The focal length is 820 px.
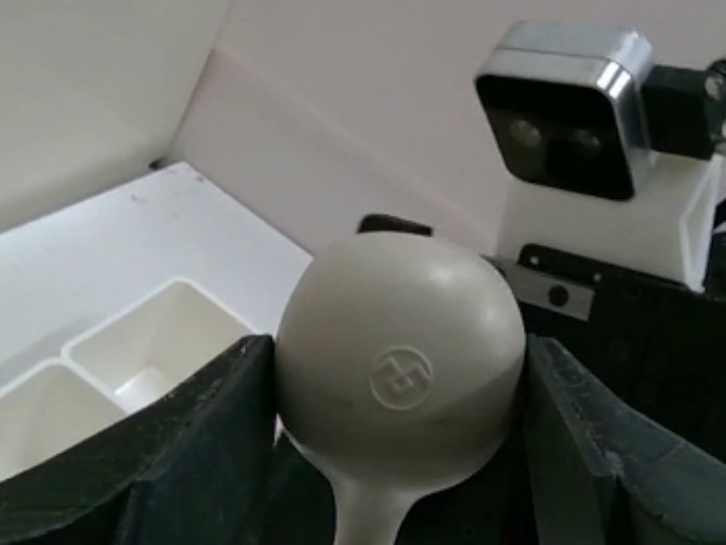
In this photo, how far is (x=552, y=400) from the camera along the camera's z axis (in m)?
0.108

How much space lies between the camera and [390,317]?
12.7 centimetres

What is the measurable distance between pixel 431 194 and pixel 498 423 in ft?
2.392

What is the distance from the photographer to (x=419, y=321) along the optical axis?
0.127 meters

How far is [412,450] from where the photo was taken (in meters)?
0.127

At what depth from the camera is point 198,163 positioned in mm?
950

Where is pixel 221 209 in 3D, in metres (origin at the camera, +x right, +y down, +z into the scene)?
(-0.155, -0.070, 0.916)

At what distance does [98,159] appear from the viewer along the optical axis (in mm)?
827

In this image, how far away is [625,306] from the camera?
0.654 ft

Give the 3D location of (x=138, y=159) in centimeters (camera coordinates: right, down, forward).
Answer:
(-24.2, -12.3, 90.4)

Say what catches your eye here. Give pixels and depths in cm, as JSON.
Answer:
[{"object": "cream spoon", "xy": [394, 362], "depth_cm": 12.6}]

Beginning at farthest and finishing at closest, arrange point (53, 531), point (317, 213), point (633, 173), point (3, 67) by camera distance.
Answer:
point (317, 213) → point (3, 67) → point (633, 173) → point (53, 531)

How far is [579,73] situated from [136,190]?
29.07 inches

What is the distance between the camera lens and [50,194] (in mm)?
793

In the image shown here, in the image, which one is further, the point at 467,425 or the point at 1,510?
the point at 467,425

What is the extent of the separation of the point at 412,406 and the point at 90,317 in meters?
0.622

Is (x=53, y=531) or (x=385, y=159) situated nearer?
(x=53, y=531)

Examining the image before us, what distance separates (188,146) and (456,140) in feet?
1.053
